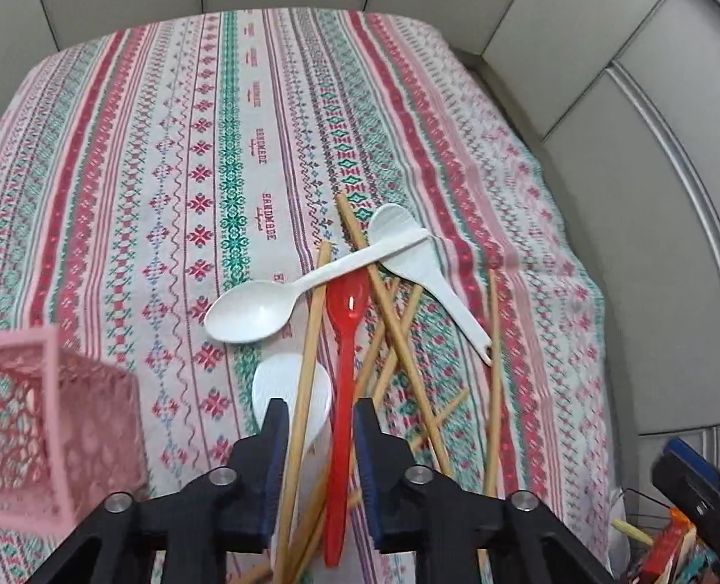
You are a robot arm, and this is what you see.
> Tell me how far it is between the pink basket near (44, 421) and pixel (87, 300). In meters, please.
0.131 m
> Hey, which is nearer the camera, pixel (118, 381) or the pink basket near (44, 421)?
the pink basket near (44, 421)
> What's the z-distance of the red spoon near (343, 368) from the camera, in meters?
0.206 m
